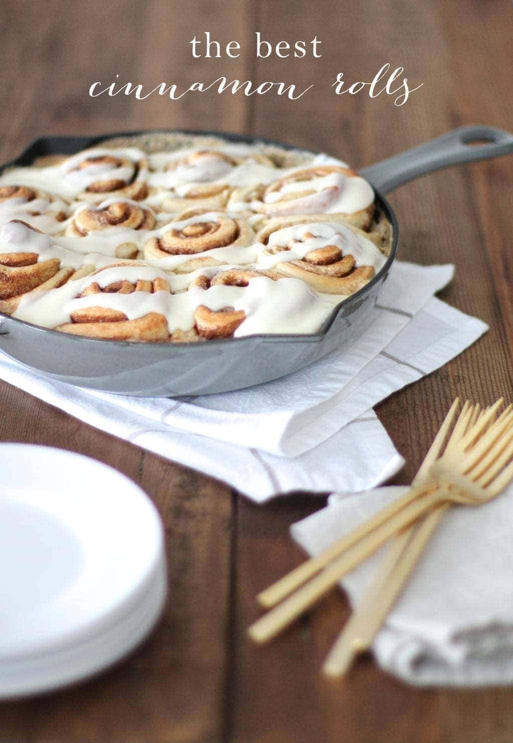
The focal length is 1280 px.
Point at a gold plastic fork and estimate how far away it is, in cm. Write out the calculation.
Location: (396, 559)
Edge pixels: (338, 675), (474, 406)
Span in pixels = sqrt((474 - 338)^2 + (675 - 406)^2) = 301 px
Actual span: about 14.1 cm
Distance = focal length * actual span / span in pixels = 1280 * 14.1 / 301 = 60.0 cm
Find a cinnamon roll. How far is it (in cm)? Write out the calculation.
Location: (320, 254)
Edge pixels: (256, 236), (380, 267)
Span in pixels = sqrt((380 - 256)^2 + (267 - 236)^2) = 128 px
Actual span: about 7.8 cm
Distance = focal length * actual span / span in pixels = 1280 * 7.8 / 128 = 78.0 cm
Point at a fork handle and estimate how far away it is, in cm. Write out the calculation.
Location: (337, 571)
Edge pixels: (252, 638), (442, 491)
Span in pixels = sqrt((442 - 252)^2 + (638 - 491)^2) = 240 px
Actual span: about 11.3 cm
Distance = focal length * actual span / span in pixels = 1280 * 11.3 / 240 = 60.3 cm
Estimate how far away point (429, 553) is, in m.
0.627
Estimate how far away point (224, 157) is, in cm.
91.6
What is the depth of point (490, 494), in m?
0.661
